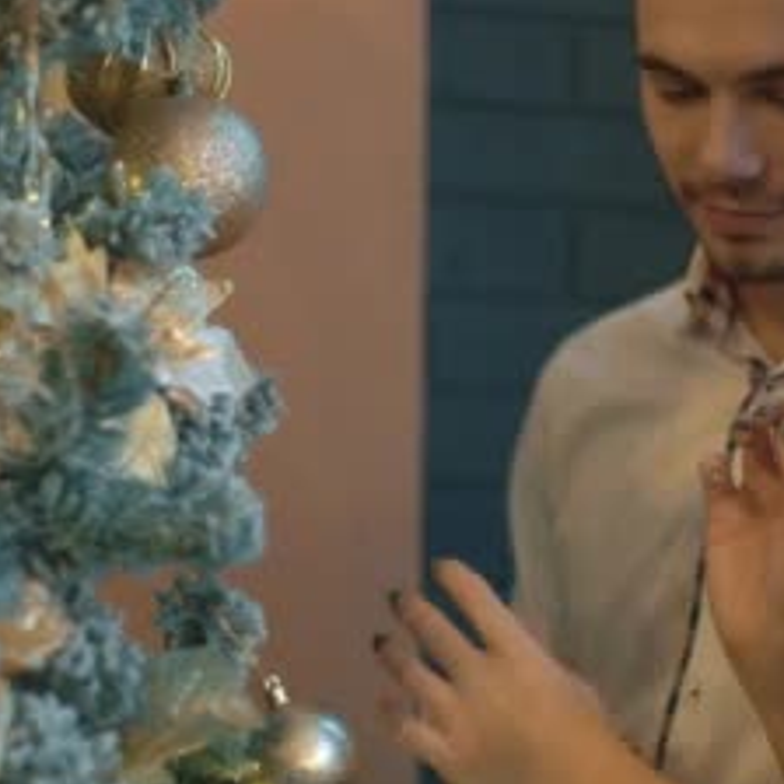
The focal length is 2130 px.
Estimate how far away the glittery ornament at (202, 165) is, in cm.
113.6
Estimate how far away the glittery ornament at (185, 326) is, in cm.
96.4
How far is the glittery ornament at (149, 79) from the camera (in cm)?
115.6
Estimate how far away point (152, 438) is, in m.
0.916
